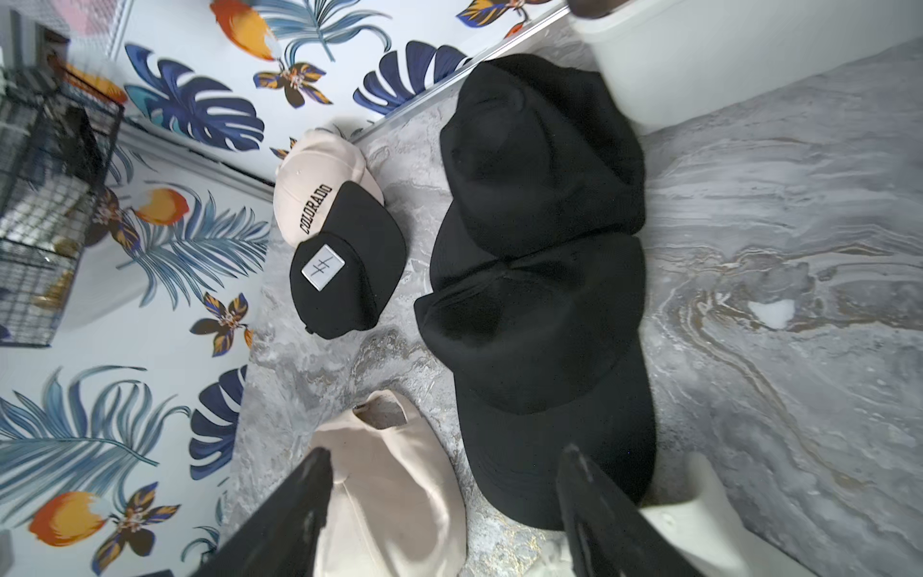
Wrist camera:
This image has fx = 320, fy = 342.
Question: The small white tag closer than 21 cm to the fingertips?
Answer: No

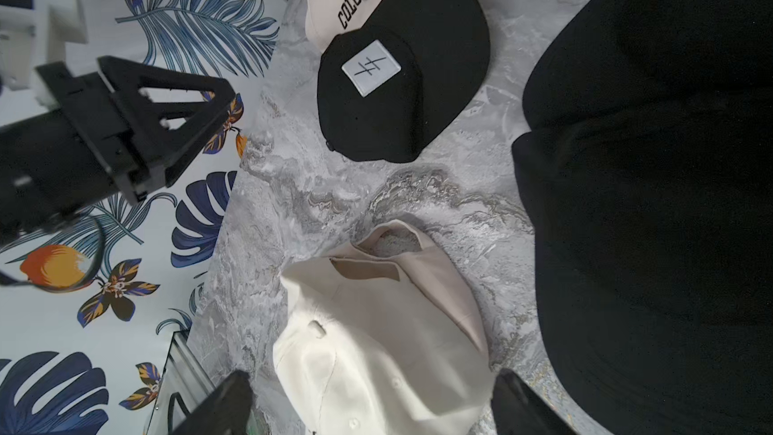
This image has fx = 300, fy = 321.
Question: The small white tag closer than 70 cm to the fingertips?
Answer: Yes

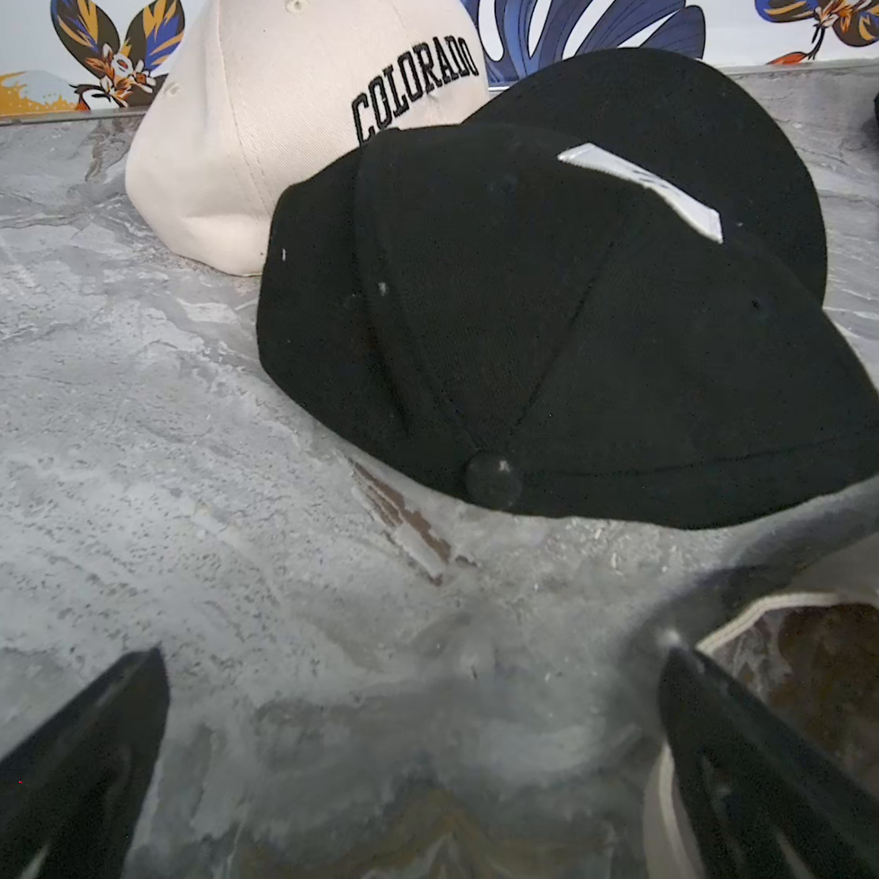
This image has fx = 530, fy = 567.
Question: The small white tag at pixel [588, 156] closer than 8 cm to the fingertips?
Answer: No

